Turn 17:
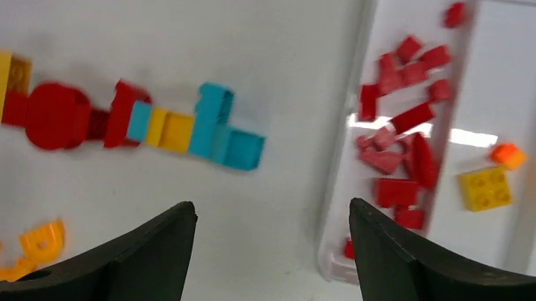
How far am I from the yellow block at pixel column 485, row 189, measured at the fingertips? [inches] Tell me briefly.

approx 8.5 inches

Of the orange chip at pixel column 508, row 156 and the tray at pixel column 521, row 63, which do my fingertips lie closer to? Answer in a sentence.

My pick is the orange chip.

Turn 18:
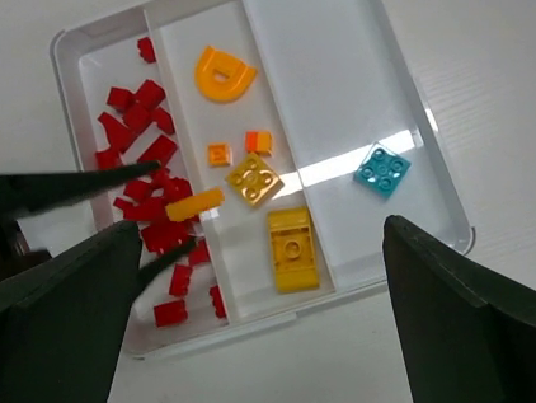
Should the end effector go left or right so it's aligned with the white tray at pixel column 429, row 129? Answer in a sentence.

That's right.

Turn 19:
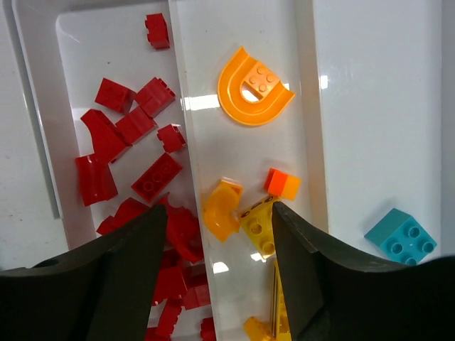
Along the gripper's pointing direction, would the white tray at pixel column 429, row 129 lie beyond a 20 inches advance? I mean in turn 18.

no

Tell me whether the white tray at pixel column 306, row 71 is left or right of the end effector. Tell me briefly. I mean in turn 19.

Right, judging by the image.

